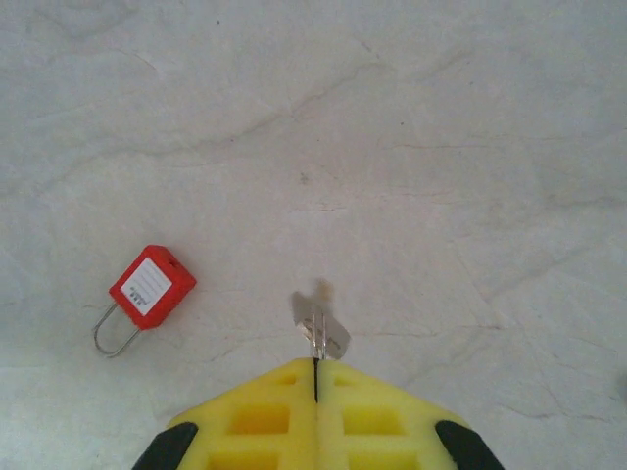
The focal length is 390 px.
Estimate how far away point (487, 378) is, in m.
0.227
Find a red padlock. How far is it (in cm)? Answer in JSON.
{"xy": [155, 283], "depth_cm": 25.6}
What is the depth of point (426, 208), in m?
0.244
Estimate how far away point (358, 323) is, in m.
0.246
